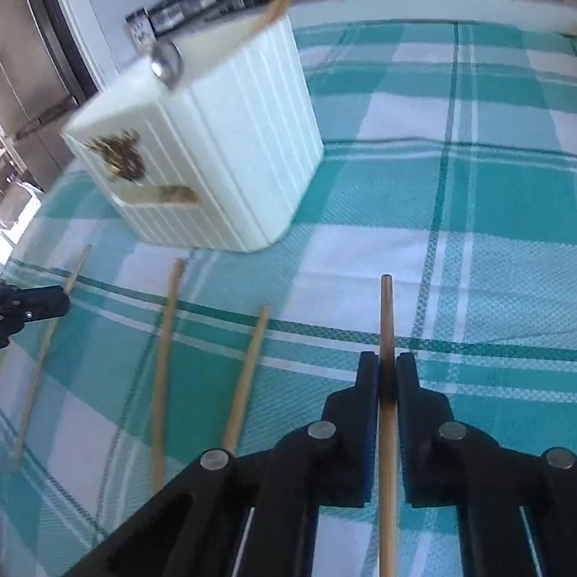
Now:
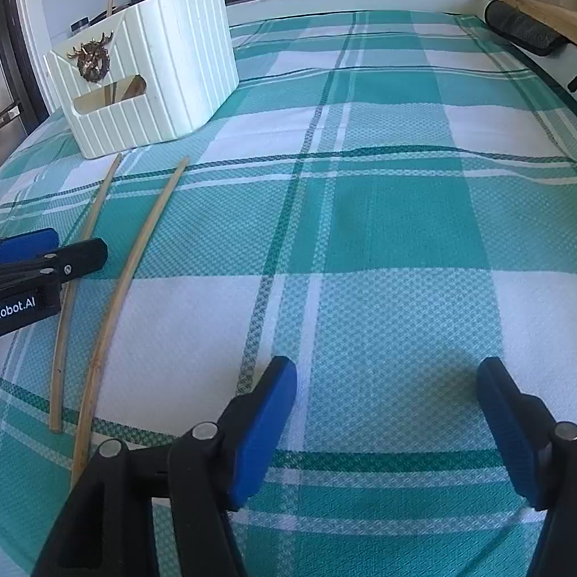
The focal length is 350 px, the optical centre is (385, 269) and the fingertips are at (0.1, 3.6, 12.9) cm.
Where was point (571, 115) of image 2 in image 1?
out of view
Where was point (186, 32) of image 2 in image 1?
[244, 129]
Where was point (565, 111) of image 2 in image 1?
out of view
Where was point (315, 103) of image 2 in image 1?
[426, 224]
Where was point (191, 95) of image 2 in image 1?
[262, 207]
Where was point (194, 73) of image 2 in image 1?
[263, 177]
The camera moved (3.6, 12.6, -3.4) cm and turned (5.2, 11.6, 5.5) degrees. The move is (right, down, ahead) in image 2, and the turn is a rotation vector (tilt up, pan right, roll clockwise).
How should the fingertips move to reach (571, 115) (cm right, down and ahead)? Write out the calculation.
Same point in image 1: out of view, so can't triangulate
Estimated depth ≈ 24.0 cm
Right of the camera ≈ 15.5 cm
Down from the camera ≈ -12.8 cm
Offset = (right, down, depth) − fingertips = (15.5, -12.8, 24.0) − (0.1, 3.6, 12.9) = (15.4, -16.4, 11.1) cm
If I closed now, would that point be between the fingertips? no
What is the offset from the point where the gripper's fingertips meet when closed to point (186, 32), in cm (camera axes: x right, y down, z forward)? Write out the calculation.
Same point in image 1: (244, 129)
Lens distortion: too large to triangulate
Estimated depth ≈ 18.5 cm
Right of the camera ≈ -15.0 cm
Down from the camera ≈ -17.8 cm
Offset = (right, down, depth) − fingertips = (-15.0, -17.8, 18.5) − (0.1, 3.6, 12.9) = (-15.1, -21.4, 5.6) cm
If I closed now, would that point be between the fingertips? no
